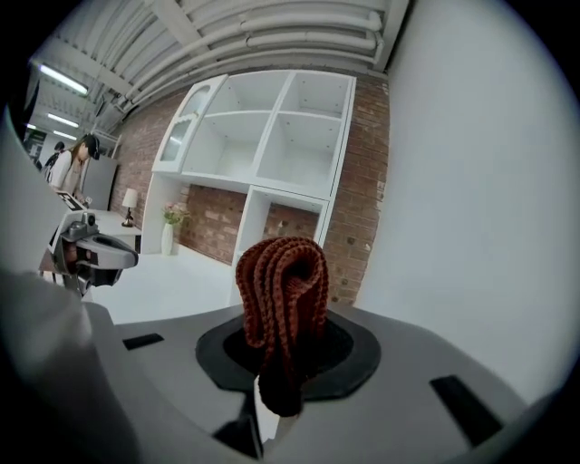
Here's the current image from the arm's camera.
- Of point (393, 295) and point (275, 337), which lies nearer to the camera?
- Point (275, 337).
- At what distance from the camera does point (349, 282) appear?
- Approximately 731 mm.
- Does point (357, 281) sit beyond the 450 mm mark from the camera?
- Yes.
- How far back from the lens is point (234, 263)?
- Approximately 497 mm.
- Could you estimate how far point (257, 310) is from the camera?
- Approximately 68 mm.
